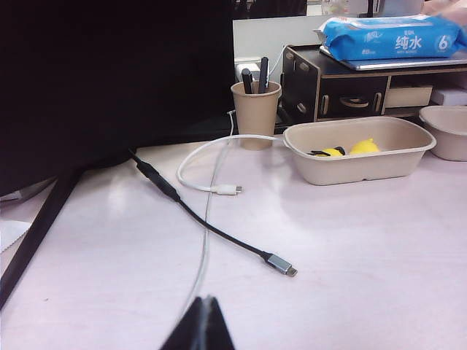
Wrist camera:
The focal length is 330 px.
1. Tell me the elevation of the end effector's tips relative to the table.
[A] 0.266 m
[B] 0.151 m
[B] 0.151 m
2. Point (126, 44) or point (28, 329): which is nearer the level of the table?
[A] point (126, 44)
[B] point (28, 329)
[B] point (28, 329)
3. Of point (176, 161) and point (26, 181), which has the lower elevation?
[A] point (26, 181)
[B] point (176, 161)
[B] point (176, 161)
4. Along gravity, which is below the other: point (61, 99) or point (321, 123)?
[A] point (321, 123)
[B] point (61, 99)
[A] point (321, 123)
